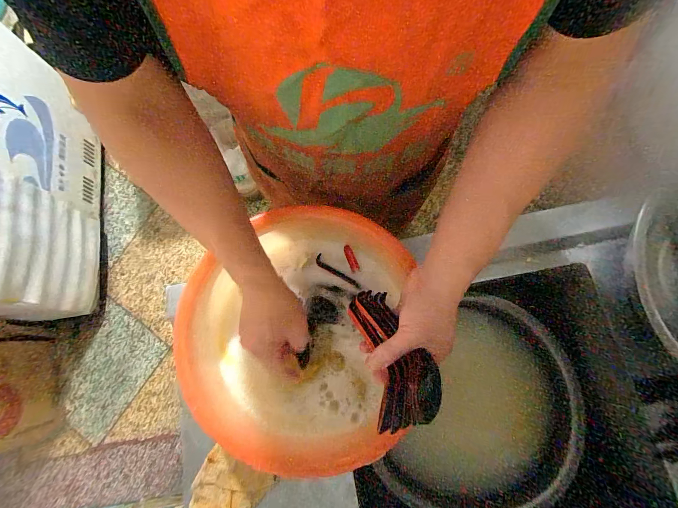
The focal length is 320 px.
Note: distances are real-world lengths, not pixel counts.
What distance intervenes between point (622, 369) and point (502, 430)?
25.2cm

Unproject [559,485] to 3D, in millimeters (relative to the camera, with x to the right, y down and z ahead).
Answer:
(387, 410, 579)

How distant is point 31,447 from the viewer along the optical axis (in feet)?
4.02

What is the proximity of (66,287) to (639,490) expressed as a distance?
1673 mm

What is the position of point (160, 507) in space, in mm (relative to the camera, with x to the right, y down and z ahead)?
(-464, 655, 805)

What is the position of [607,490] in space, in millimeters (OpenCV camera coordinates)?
(434, 385, 537)

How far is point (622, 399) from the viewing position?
54.4cm

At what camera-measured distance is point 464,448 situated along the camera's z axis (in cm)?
69.3

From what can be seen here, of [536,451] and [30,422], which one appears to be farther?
[30,422]

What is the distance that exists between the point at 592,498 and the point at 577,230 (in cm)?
44.6

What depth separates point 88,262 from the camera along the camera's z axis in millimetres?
1300

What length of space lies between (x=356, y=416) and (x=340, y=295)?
17.4cm

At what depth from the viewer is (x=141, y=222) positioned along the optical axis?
1.44 meters

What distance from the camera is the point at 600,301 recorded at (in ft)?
1.81

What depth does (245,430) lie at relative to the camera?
447 mm

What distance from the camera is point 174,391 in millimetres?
1294

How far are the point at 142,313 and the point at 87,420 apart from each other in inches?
18.77

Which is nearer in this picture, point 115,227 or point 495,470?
point 495,470

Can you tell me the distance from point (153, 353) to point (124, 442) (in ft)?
1.19

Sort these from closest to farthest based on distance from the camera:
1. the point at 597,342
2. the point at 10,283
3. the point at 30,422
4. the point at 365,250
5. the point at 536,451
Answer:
1. the point at 365,250
2. the point at 597,342
3. the point at 536,451
4. the point at 10,283
5. the point at 30,422

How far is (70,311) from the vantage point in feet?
4.20

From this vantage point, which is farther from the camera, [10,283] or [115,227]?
[115,227]

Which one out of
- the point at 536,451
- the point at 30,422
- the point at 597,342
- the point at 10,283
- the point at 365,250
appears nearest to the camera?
the point at 365,250
